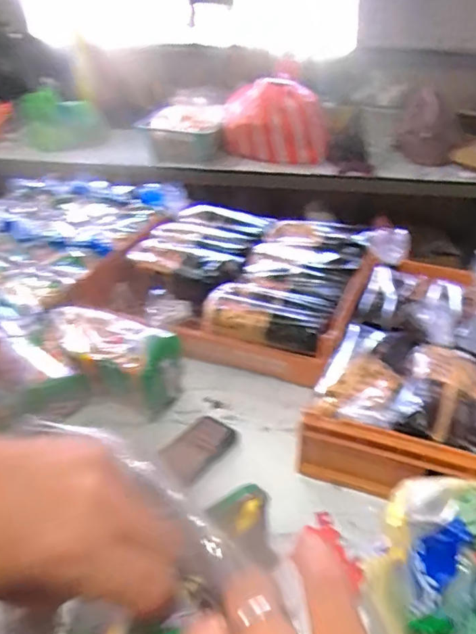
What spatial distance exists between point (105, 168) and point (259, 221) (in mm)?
1165

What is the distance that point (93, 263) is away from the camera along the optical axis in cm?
114.4

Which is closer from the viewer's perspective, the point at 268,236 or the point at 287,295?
the point at 287,295

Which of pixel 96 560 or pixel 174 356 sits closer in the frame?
pixel 96 560

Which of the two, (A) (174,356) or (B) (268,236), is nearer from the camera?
(A) (174,356)

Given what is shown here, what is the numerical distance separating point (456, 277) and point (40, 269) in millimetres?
892

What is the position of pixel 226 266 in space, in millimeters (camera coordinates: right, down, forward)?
(-21, -109, 1107)

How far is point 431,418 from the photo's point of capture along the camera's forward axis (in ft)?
2.20

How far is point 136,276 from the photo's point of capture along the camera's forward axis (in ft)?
3.59

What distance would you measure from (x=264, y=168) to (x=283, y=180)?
0.337 feet

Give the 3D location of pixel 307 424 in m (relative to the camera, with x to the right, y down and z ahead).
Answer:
(0.101, 0.155, 0.721)

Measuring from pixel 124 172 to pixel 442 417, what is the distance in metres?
1.88

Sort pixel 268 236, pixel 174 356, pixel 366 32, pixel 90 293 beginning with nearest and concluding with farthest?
pixel 174 356
pixel 90 293
pixel 268 236
pixel 366 32

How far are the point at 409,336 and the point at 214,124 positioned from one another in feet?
5.69

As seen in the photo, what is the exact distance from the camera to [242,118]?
229.1 cm

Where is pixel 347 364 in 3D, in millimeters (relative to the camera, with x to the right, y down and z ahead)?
(179, 77, 811)

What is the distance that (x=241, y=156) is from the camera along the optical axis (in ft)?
7.64

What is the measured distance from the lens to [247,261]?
1140 millimetres

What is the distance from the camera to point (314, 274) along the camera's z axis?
1.02 m

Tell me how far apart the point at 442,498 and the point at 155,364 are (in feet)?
1.70

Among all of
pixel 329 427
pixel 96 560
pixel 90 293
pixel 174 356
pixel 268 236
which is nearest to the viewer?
pixel 96 560

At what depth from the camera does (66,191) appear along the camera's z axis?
4.714 feet

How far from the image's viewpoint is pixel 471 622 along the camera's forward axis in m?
0.51
